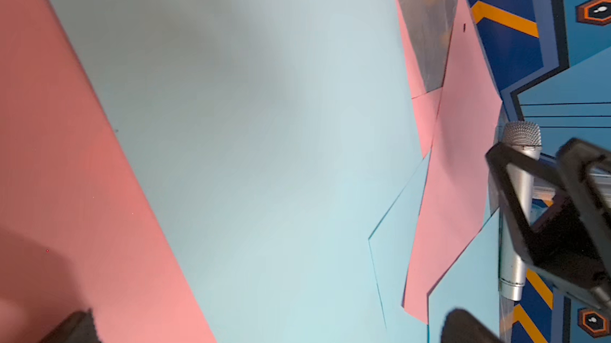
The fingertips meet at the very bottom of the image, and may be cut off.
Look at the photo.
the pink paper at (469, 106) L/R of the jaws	right
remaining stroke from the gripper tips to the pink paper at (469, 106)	29.8 centimeters
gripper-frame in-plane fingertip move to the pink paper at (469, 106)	right: 21.4 centimeters / down: 7.4 centimeters
